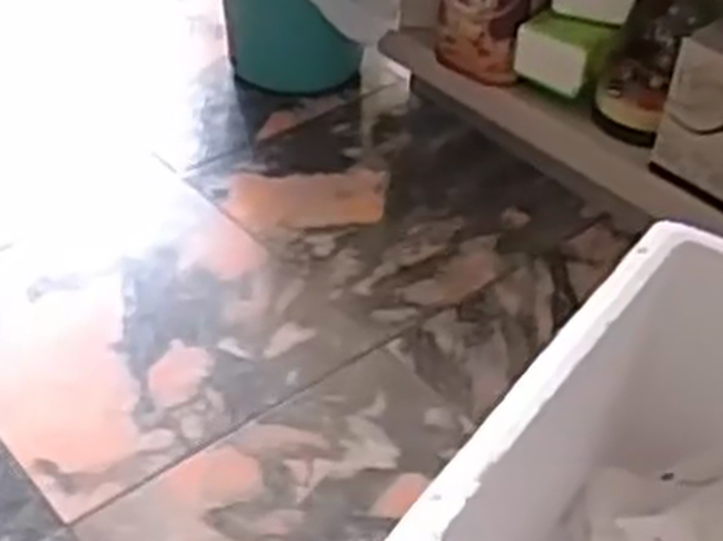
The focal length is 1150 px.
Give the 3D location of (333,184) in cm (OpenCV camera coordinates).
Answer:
(-3.5, -10.7, 142.6)

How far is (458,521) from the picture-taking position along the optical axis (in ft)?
2.384

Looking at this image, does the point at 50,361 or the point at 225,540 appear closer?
the point at 225,540

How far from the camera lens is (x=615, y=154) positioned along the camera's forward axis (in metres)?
1.356

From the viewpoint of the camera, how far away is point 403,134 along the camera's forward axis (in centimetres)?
153.5

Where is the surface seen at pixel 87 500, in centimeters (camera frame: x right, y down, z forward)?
(-26.0, 21.7, 108.3)

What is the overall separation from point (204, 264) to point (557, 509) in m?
0.557

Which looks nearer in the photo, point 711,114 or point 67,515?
point 67,515

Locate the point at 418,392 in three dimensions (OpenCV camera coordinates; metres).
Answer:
(0.058, 0.125, 1.186)

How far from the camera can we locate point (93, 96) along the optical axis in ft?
7.445

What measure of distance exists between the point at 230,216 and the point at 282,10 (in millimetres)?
309

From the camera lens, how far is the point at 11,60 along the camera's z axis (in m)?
2.170

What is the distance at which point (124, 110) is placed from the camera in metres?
2.304

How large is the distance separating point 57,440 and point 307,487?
0.252 m

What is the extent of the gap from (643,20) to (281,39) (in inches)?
18.65

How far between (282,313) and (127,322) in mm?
172

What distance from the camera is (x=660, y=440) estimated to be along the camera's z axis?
1036mm

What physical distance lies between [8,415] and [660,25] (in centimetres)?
84.3

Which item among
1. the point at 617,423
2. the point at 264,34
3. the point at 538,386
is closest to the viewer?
the point at 538,386

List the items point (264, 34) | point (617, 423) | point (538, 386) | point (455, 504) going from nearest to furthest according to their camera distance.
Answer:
point (455, 504)
point (538, 386)
point (617, 423)
point (264, 34)

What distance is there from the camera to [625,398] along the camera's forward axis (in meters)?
0.997

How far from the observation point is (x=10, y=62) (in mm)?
2170
